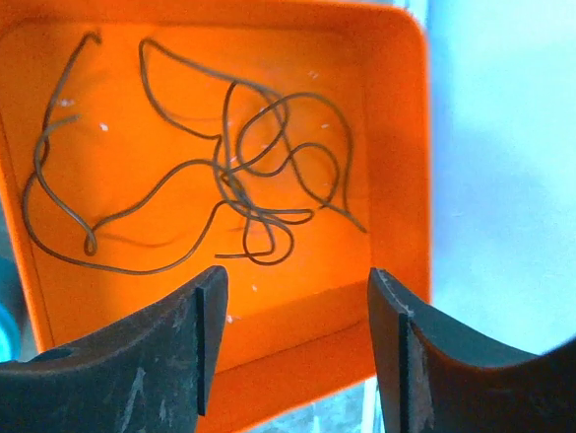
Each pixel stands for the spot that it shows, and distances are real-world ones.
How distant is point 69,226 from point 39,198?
0.055 ft

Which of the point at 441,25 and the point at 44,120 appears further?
the point at 441,25

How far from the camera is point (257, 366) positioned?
0.800 ft

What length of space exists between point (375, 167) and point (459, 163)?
77 millimetres

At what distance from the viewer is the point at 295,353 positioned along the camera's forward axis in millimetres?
253

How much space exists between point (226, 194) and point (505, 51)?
0.636 ft

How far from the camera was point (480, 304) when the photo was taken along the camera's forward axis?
28.0cm

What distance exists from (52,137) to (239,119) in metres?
0.086

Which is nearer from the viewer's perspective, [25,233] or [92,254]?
[25,233]

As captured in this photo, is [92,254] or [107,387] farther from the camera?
[92,254]

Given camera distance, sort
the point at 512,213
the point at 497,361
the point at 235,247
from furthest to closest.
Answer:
the point at 512,213 > the point at 235,247 > the point at 497,361

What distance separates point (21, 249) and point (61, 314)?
0.216ft

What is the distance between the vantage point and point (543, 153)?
0.239 m

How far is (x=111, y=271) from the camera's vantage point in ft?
0.687

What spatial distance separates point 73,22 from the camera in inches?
7.32

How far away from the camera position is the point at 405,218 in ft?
0.788

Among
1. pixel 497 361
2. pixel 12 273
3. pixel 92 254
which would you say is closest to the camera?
pixel 497 361

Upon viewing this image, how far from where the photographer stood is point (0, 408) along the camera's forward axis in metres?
0.048

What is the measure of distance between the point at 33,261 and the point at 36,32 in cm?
9.7

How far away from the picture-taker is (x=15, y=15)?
0.161 meters

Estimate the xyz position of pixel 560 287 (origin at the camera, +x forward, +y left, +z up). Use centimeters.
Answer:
(23.1, -15.4, -4.0)

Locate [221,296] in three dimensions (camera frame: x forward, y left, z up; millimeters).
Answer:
(139, 21, -26)

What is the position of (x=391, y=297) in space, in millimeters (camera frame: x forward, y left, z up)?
(105, -26, -20)
